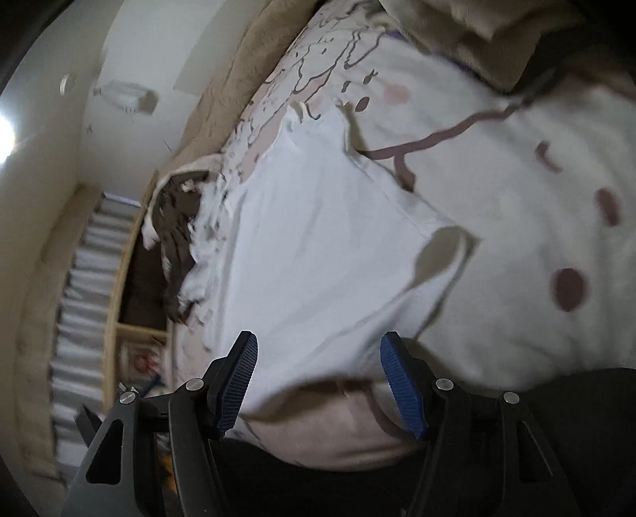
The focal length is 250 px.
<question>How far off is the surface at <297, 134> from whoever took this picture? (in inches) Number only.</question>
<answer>13.7</answer>
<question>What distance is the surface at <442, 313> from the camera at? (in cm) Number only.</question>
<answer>11.1</answer>
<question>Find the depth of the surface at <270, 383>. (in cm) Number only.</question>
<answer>22.8</answer>
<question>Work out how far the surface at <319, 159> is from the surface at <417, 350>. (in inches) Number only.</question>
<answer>9.5</answer>
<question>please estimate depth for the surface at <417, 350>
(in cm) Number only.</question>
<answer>11.7</answer>
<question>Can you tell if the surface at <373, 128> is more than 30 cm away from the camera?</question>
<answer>no</answer>
